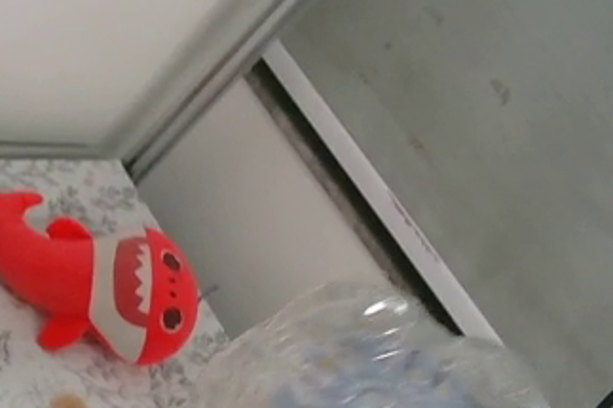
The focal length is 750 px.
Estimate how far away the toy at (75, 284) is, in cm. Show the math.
True span: about 10.3 cm
Endpoints: (56, 348), (90, 236)
Span in pixels = sqrt((90 - 56)^2 + (348 - 236)^2) = 117 px
Depth = focal length * true span / span in pixels = 750 * 10.3 / 117 = 66.0 cm
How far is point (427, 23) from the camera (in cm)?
77.8
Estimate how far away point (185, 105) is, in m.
0.897
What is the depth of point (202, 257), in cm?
100.1
